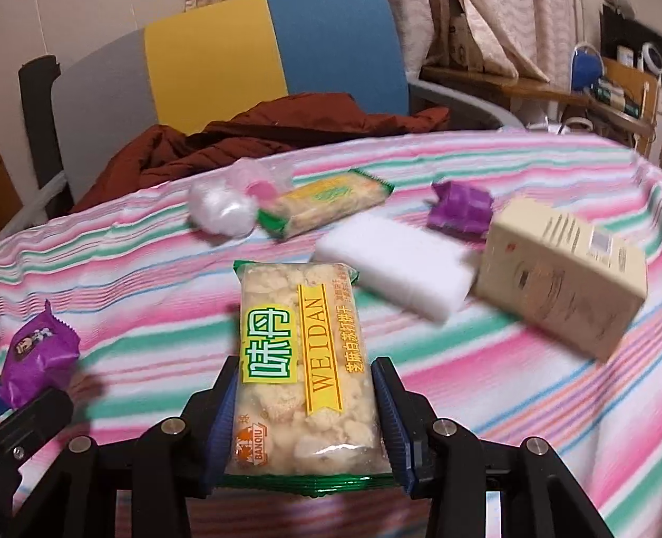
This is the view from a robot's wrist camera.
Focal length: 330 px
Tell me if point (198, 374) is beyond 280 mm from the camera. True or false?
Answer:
false
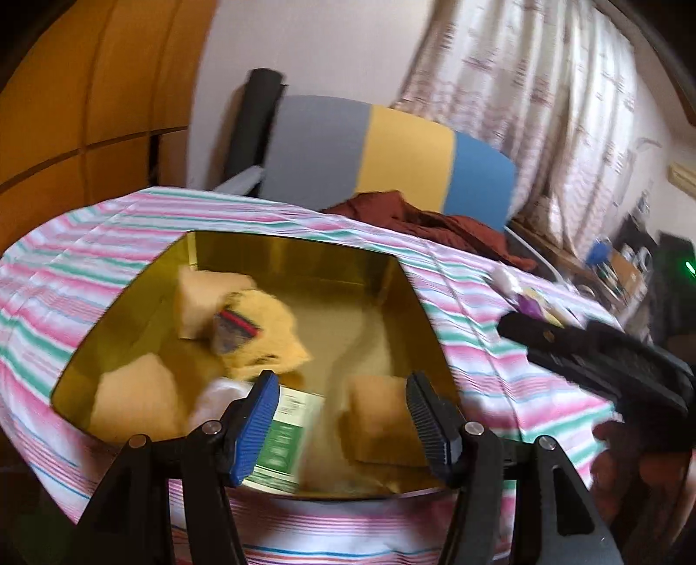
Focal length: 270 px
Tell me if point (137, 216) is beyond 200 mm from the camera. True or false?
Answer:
true
